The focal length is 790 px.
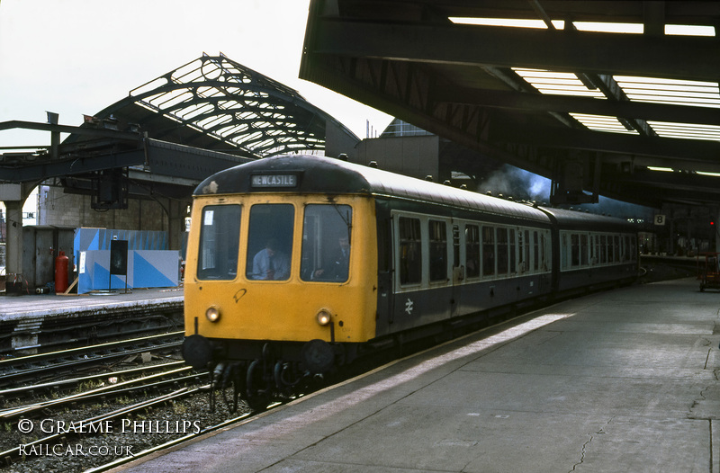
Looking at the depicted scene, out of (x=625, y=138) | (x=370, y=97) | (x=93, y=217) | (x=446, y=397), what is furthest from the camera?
(x=93, y=217)

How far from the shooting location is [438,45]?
40.5ft

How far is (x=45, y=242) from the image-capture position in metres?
26.0

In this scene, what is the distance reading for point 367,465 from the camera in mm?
5574

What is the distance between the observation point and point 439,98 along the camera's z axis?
17.5 metres

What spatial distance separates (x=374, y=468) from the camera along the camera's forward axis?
216 inches

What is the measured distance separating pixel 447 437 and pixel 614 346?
6037 mm

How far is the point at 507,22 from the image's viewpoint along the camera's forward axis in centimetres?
1326

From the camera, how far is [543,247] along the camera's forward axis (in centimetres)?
1917

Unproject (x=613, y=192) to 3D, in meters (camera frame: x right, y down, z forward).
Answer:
(11.54, -1.99, 35.94)

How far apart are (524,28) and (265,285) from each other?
236 inches

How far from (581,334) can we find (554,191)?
1442 centimetres

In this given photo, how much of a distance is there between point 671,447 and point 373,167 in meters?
6.49

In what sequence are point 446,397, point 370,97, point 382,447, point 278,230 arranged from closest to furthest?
point 382,447
point 446,397
point 278,230
point 370,97

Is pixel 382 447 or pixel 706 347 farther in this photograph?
pixel 706 347

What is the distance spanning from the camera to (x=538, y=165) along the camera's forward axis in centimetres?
2603

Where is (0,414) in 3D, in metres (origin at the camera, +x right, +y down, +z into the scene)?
(-4.38, 2.18, 9.61)

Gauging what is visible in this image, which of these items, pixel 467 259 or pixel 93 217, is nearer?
pixel 467 259

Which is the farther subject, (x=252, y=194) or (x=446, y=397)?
(x=252, y=194)

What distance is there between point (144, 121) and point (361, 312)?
3375cm

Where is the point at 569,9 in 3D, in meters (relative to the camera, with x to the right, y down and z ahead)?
(3.15, -3.42, 11.86)

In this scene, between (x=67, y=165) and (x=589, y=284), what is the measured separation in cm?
1754

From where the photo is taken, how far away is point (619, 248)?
29.3 m
